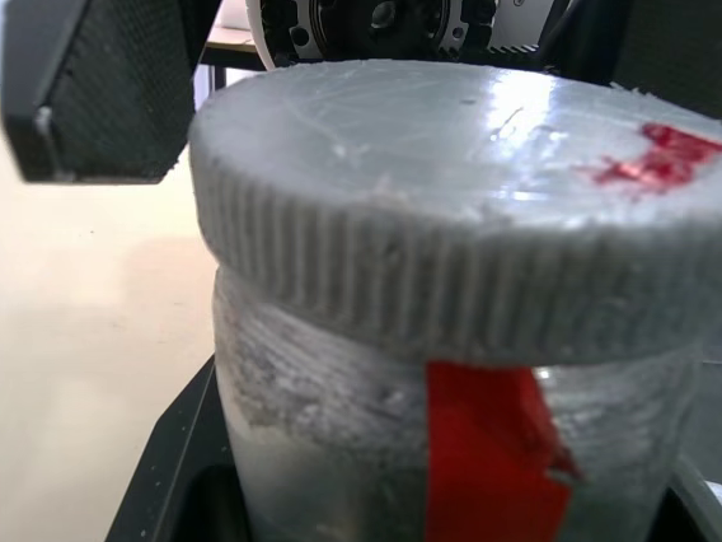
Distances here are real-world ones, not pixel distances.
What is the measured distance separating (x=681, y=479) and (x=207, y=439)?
6.3 cm

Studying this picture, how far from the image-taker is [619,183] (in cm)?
5.5

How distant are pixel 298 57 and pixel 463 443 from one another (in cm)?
10.2

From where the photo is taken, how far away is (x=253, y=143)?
6.1 cm

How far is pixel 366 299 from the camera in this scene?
0.173 feet

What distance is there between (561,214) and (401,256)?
17 millimetres

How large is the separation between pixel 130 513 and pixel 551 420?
49 millimetres

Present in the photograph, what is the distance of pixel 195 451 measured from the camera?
0.06 m

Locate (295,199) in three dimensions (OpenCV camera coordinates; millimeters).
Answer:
(-7, -7, 52)

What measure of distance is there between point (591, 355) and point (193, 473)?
0.05 m

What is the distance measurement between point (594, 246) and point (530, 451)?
0.02 metres

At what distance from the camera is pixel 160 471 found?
0.06 m

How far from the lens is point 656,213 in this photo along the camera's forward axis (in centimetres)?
5.2

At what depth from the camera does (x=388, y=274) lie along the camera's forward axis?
5.1 centimetres

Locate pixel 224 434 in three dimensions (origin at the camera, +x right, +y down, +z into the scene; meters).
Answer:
(-0.018, 0.021, 0.064)

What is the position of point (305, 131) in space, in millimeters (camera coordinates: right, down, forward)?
(-7, -18, 64)

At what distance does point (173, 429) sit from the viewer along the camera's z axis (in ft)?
0.21

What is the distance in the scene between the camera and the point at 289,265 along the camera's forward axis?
0.179 ft
